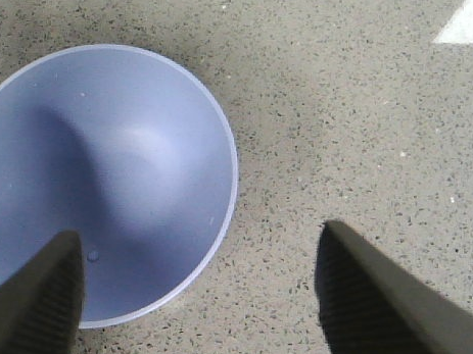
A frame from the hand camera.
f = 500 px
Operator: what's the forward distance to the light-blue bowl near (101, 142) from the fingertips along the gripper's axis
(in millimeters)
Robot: 201 mm ahead.
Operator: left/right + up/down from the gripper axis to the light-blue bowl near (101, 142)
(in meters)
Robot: Move the gripper 0.06 m left and 0.05 m down.
